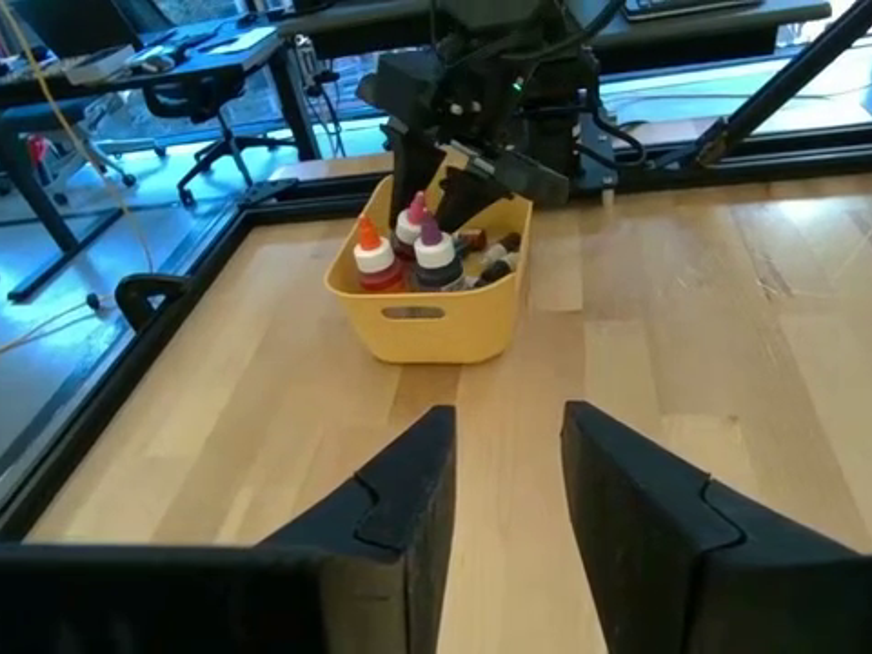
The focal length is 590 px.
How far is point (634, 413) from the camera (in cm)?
38.9
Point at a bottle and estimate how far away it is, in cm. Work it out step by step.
Pixel: (378, 266)
Edges: (368, 219), (385, 291)
Size in the image = sqrt((385 - 368)^2 + (291 - 219)^2) = 74 px
Actual size ≈ 5.3 cm
Distance = focal length * actual size / size in the image = 590 * 5.3 / 74 = 42.3 cm
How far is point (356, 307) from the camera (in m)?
0.425
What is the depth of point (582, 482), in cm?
9.1
